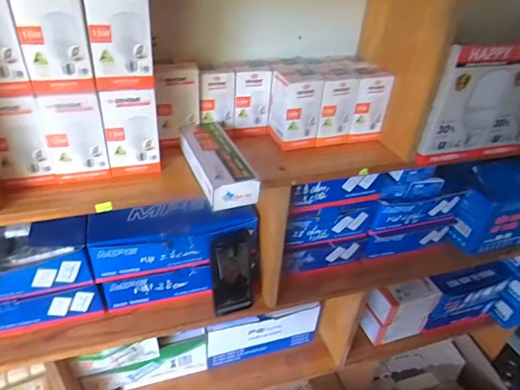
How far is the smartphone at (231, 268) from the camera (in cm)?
66.6
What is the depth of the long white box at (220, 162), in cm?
53.7
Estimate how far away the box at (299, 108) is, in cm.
61.1
